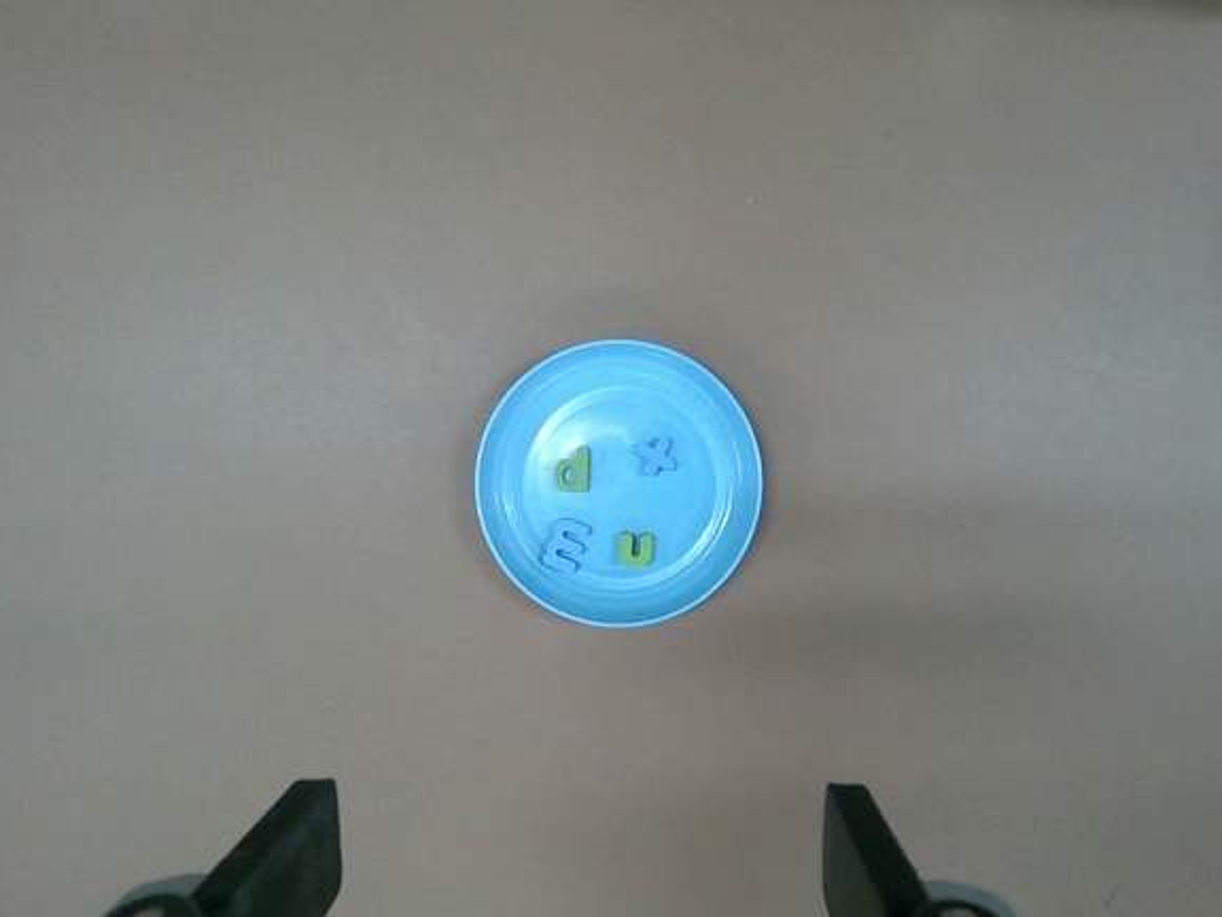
width of the blue plate @ [618, 468] (centimetres): 20
the blue plate @ [618, 468] depth estimate (centimetres): 59
